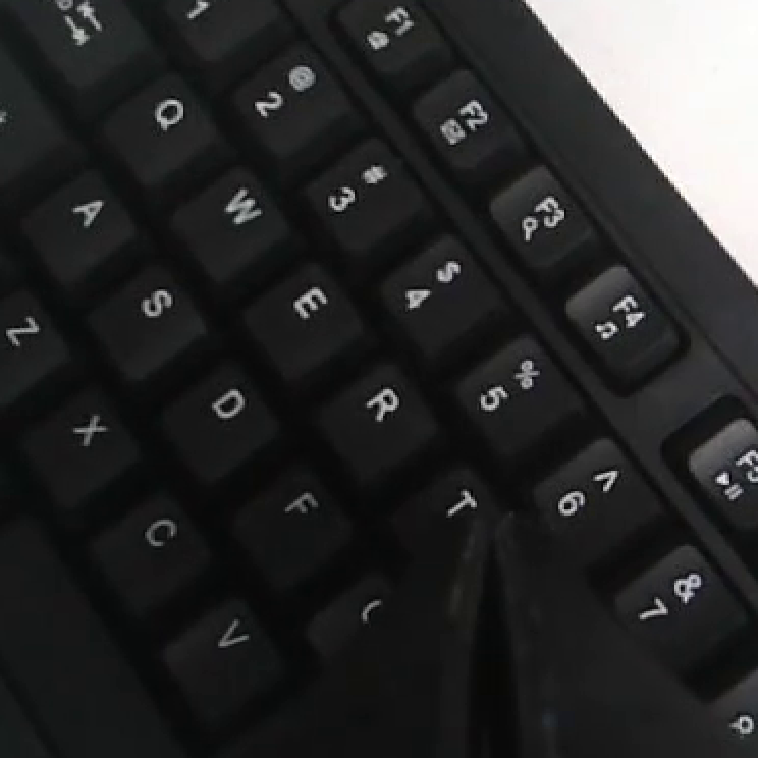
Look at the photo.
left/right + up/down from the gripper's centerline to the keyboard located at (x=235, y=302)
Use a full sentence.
The offset is 0.038 metres to the left and 0.028 metres up.

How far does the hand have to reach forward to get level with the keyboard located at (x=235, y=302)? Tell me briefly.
Around 0.046 metres forward.

